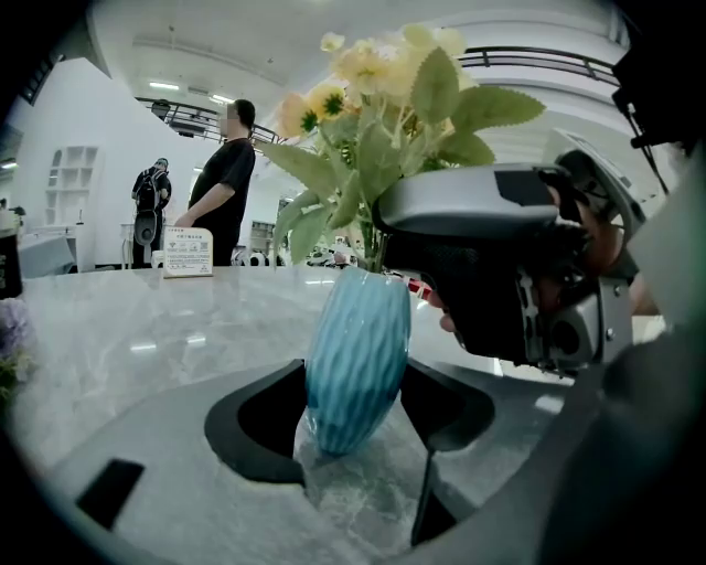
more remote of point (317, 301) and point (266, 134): point (266, 134)
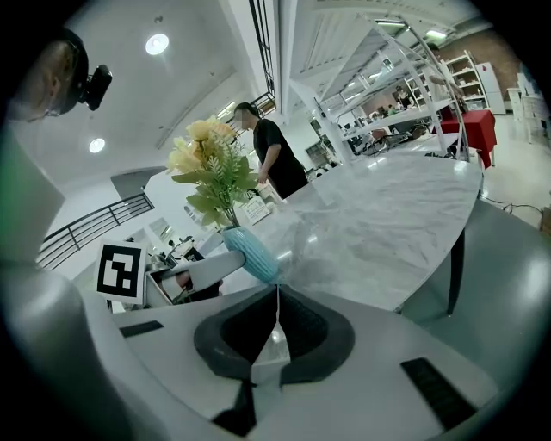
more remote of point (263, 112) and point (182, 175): point (263, 112)
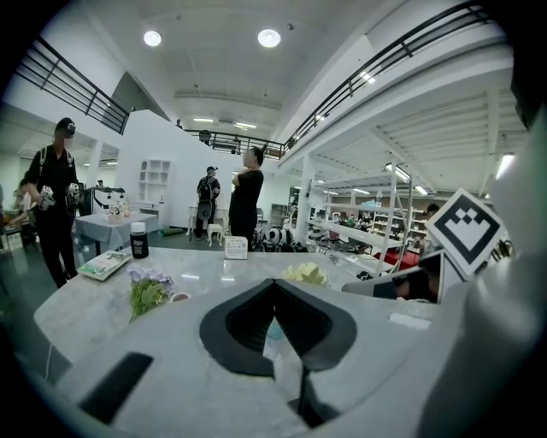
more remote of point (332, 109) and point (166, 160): point (166, 160)
